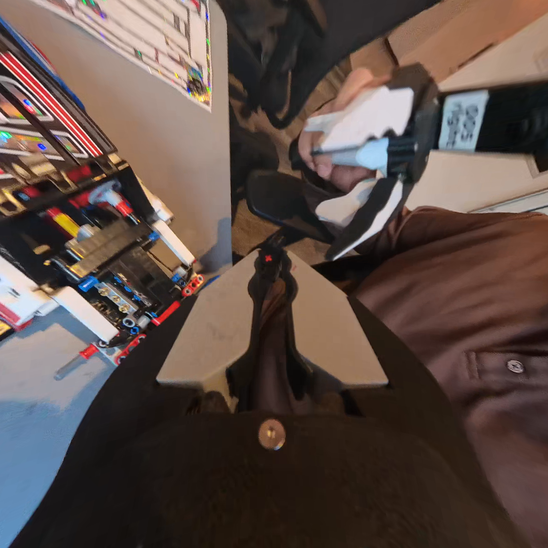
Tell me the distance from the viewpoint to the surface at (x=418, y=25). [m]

approx. 4.491 m

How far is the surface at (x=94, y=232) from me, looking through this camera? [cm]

approx. 14.2 cm

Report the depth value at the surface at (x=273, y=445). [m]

approx. 0.053 m

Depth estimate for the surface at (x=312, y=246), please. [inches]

approx. 62.7 in

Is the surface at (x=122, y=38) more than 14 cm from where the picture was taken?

yes

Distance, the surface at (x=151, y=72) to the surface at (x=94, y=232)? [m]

approx. 0.213 m

